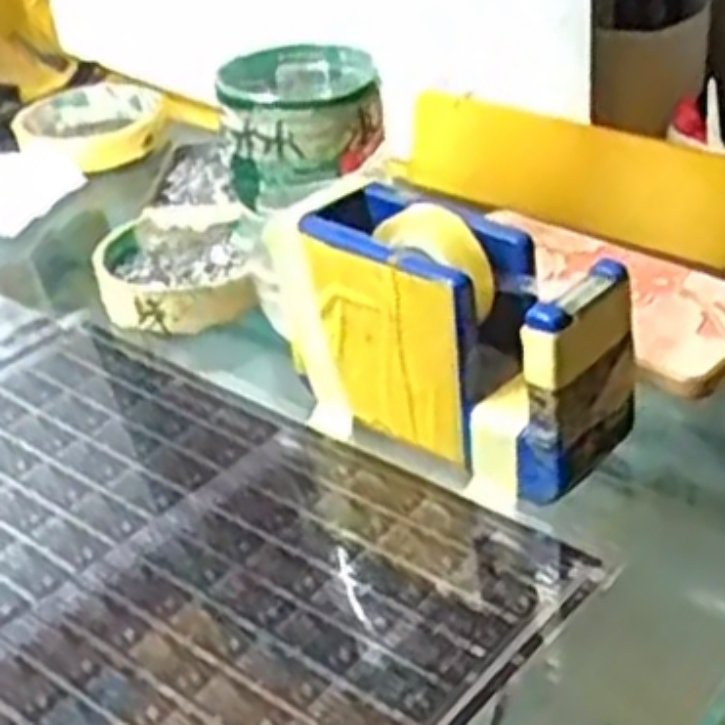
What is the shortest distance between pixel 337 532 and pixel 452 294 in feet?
0.307

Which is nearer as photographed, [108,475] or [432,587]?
[432,587]

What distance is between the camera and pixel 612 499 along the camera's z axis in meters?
0.694

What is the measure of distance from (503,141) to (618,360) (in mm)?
238

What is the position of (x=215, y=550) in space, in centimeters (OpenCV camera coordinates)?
(-5.0, 6.6, 42.7)

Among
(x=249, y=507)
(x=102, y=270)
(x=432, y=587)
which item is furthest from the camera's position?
(x=102, y=270)

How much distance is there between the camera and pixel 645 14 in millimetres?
660

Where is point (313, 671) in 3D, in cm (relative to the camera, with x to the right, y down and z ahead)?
(-1.5, 9.5, 37.2)

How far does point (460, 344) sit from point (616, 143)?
0.706ft

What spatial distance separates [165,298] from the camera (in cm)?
55.3

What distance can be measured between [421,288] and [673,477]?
0.335 metres

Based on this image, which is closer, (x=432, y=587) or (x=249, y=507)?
(x=432, y=587)

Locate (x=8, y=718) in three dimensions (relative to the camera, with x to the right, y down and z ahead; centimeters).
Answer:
(-10.6, 10.7, 37.3)

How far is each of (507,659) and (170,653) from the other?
0.349ft

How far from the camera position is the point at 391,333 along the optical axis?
1.441 ft

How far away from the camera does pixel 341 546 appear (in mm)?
419

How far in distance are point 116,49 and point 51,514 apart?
0.471 m

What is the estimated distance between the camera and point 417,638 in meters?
0.378

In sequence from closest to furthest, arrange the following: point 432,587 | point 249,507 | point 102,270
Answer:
point 432,587 → point 249,507 → point 102,270

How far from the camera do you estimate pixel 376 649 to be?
37.6 centimetres

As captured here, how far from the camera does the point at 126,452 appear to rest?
18.94 inches

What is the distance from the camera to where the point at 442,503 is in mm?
431

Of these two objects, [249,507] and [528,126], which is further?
[528,126]
